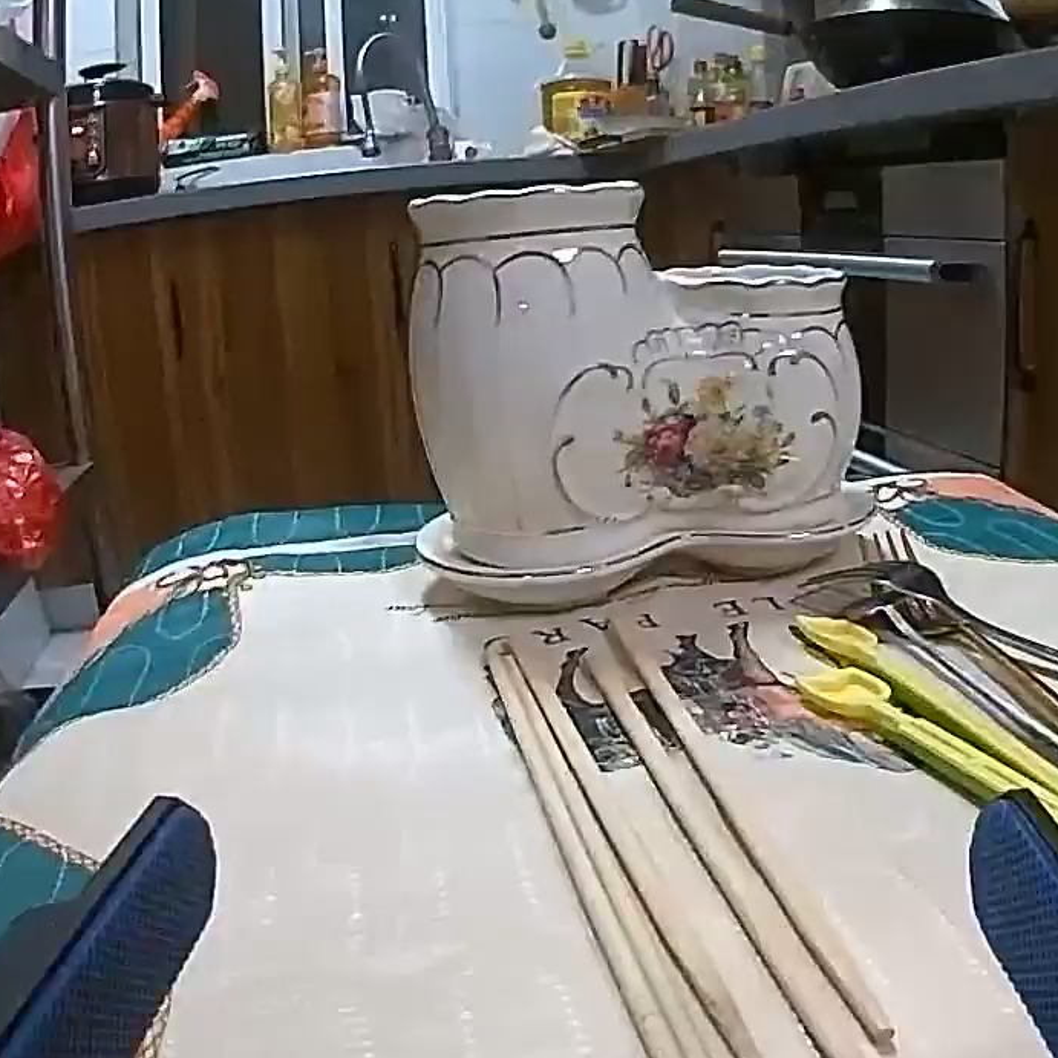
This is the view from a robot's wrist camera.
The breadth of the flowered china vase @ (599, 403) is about 16 centimeters.
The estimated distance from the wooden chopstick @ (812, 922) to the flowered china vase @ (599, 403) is 19 centimeters.
